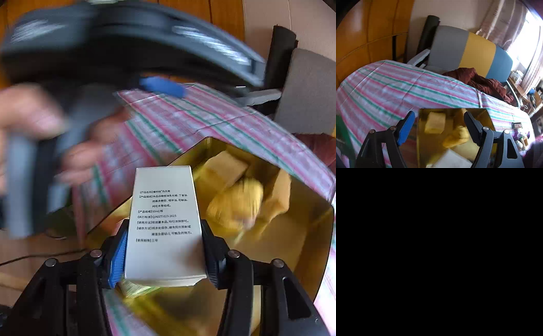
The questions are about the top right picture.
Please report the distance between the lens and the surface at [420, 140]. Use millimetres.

Around 209 mm.

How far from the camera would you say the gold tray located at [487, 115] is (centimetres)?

Around 27.4 cm.

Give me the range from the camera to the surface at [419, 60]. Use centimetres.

Around 65.8 cm.

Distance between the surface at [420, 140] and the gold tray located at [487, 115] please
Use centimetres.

Around 27.4 cm.

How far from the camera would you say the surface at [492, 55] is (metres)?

Around 0.736 m.

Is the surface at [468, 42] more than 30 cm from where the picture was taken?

Yep.

